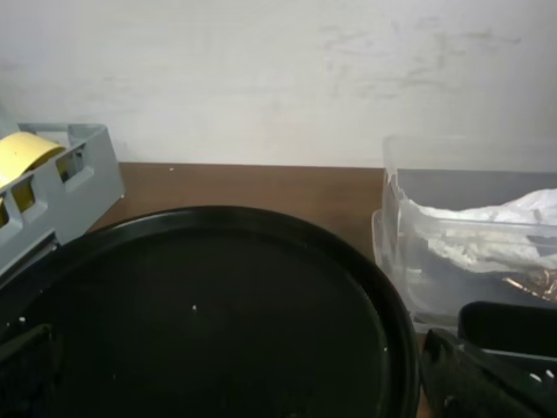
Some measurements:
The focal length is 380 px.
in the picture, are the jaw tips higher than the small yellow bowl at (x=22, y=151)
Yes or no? no
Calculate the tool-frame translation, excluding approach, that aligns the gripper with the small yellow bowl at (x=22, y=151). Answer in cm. left: 23.6 cm, then down: 4.1 cm
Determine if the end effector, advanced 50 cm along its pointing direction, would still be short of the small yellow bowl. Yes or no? no
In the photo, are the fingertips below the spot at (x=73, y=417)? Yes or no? no
